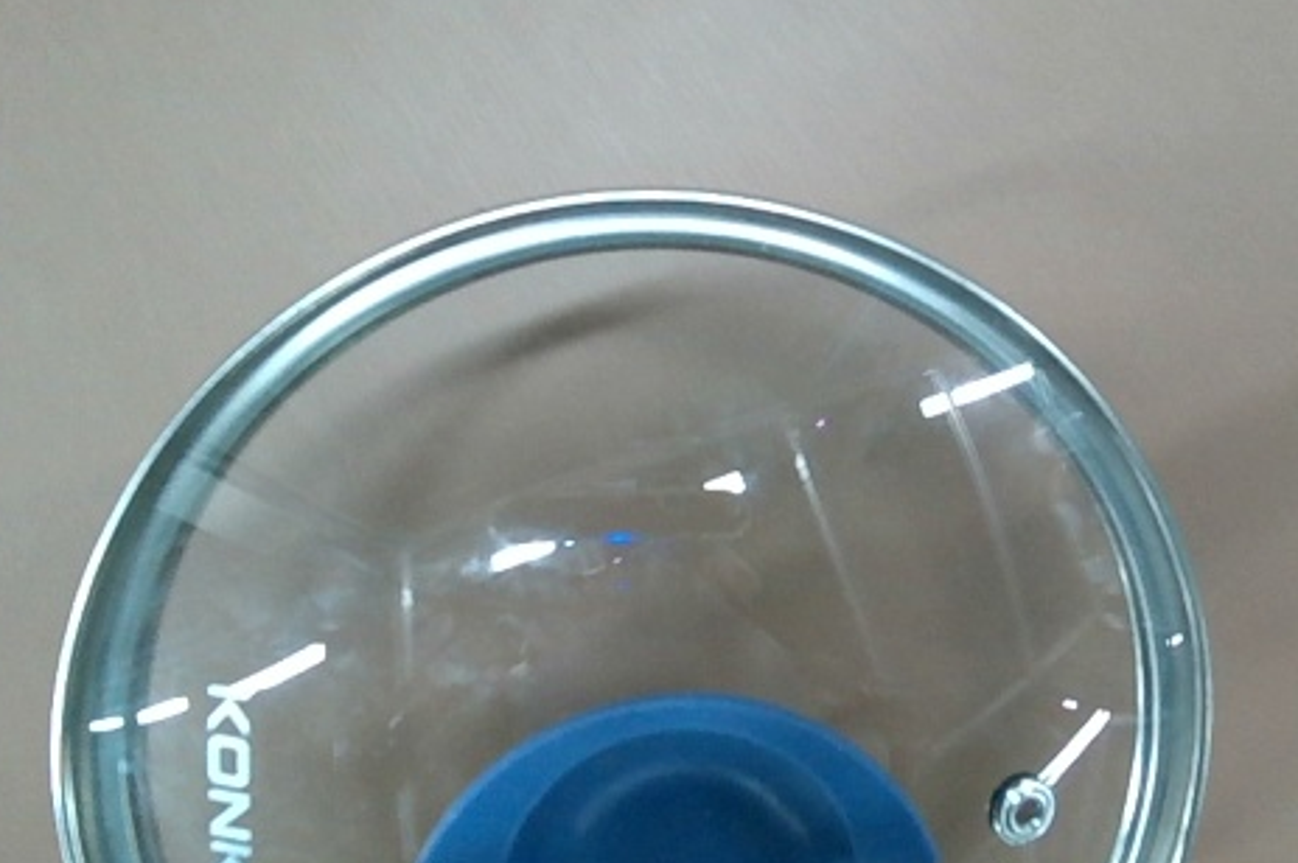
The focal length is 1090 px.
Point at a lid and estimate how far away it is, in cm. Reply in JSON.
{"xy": [576, 458], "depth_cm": 22.5}
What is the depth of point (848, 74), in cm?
22.4
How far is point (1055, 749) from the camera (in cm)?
22.2
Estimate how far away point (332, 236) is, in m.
0.220
